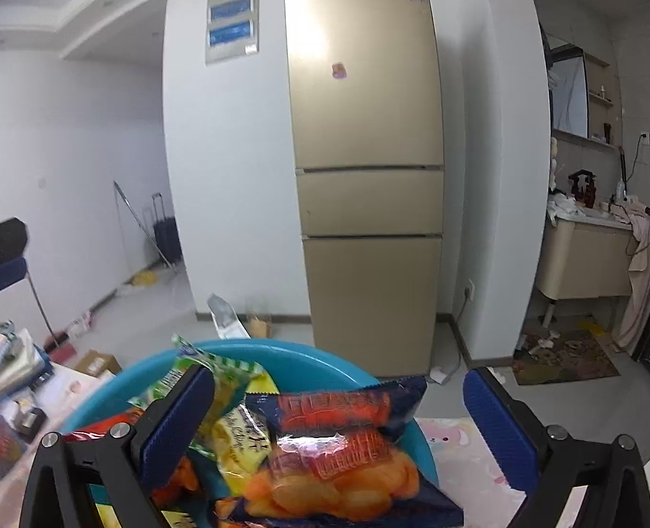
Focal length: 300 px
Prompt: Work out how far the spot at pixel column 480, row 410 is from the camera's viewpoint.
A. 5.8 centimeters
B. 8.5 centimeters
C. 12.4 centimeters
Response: B

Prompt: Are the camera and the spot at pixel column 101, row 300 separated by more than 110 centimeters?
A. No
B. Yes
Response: B

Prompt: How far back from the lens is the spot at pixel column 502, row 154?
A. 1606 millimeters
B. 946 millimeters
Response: B

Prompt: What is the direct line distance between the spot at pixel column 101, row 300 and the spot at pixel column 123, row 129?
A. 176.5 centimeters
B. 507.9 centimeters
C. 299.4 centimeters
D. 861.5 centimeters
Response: A

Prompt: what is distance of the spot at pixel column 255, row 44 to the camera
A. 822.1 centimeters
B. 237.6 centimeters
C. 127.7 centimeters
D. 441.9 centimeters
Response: C

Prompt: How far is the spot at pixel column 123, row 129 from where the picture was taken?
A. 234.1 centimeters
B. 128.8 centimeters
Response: A

